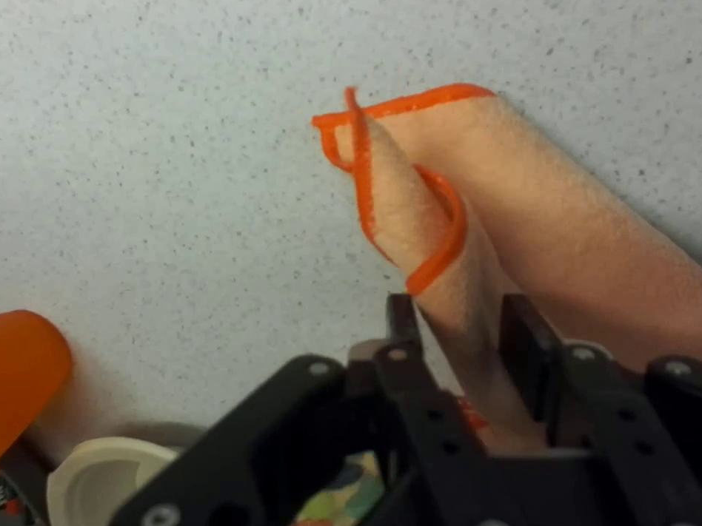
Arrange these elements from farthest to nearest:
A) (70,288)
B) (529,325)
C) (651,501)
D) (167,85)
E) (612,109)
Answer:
(70,288) > (167,85) > (612,109) > (529,325) > (651,501)

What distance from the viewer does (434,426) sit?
3.71 inches

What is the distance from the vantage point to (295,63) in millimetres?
217

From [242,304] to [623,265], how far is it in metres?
0.171

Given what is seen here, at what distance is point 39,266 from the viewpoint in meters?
0.298

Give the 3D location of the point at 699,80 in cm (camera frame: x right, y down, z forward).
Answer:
(11.6, -6.1, 18.1)

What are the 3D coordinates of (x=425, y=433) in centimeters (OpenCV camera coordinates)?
(1.3, 2.9, 9.2)

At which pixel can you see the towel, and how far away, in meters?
(572, 246), 0.184 meters

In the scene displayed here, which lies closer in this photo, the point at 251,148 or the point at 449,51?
the point at 449,51

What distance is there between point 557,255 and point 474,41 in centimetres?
8.2

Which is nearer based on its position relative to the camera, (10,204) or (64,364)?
(10,204)

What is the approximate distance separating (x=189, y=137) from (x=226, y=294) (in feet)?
0.255

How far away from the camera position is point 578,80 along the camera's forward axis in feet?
0.627

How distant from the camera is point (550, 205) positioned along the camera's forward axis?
18.4 cm

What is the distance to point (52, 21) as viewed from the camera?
0.240 meters

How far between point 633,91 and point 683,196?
0.139 ft

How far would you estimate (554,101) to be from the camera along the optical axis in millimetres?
196

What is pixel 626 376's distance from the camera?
0.124 m
